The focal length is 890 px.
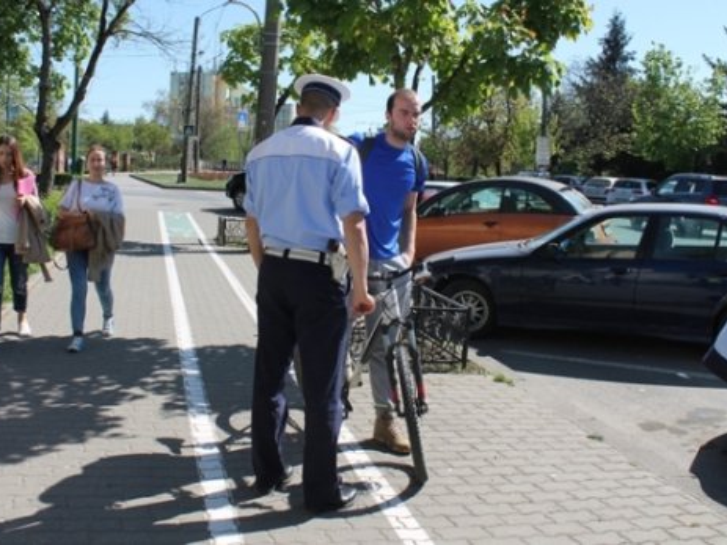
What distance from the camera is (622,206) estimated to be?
9110 mm

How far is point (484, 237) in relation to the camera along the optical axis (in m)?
12.8

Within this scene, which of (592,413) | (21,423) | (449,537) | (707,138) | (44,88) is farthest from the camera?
(707,138)

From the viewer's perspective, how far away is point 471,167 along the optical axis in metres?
56.4

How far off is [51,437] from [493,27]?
5136mm

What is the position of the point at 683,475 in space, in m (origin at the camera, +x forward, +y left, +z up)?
(5.58, -1.98, -1.25)

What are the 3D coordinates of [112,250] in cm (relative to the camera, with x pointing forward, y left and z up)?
(798, 229, 20)

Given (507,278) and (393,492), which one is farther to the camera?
(507,278)

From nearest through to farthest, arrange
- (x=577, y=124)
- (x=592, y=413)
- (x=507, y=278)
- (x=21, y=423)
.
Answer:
(x=21, y=423) → (x=592, y=413) → (x=507, y=278) → (x=577, y=124)

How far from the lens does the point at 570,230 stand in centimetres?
927

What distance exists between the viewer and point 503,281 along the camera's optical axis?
927 cm

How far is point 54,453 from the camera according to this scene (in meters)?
5.11

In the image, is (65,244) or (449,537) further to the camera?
(65,244)

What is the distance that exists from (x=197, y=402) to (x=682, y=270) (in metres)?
4.91

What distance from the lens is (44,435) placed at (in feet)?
17.8

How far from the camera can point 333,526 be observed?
14.0 feet

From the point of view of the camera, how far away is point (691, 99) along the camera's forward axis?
48920mm

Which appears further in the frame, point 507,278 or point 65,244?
point 507,278

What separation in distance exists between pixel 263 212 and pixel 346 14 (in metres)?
3.80

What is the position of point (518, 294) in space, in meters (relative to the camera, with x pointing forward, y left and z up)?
(9.21, -1.60, -0.23)

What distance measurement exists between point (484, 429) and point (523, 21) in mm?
4046

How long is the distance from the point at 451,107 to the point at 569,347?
109 inches

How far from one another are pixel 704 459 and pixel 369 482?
2448mm
